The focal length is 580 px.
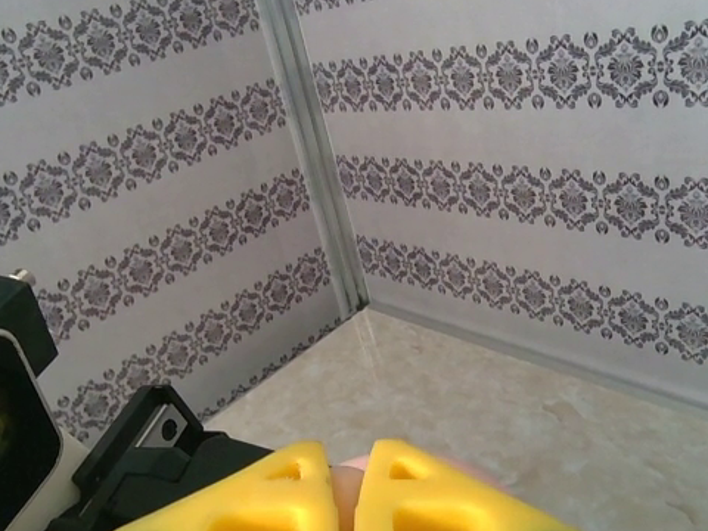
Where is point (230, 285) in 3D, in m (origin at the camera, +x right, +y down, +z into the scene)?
(-0.177, 0.028, 0.830)

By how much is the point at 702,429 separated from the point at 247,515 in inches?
24.47

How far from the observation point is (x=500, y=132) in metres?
0.642

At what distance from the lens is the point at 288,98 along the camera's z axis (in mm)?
827

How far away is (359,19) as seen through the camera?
71.3 centimetres

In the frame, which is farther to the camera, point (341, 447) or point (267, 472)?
point (341, 447)

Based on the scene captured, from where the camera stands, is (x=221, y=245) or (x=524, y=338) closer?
(x=524, y=338)

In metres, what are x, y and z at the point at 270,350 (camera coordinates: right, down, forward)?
(-0.129, 0.131, 0.901)

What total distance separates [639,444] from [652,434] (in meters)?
0.021

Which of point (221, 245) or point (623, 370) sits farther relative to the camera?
point (221, 245)

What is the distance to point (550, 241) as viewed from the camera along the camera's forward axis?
26.04 inches

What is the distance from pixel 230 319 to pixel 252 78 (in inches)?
13.40

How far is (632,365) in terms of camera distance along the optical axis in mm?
656

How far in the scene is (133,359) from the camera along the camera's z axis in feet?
2.460

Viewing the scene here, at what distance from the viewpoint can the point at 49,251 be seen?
655mm

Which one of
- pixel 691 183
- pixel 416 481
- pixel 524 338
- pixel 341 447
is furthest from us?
pixel 524 338

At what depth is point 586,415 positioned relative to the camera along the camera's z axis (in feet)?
2.028

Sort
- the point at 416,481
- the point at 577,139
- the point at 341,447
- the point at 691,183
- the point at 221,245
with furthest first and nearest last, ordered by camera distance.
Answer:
the point at 221,245, the point at 341,447, the point at 577,139, the point at 691,183, the point at 416,481

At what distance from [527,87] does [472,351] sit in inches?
13.38

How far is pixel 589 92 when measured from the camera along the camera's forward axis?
1.807 feet

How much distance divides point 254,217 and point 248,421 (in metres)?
0.284

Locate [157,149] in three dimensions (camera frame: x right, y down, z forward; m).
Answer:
(-0.247, -0.145, 0.719)

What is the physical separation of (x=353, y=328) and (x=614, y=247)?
0.403 m
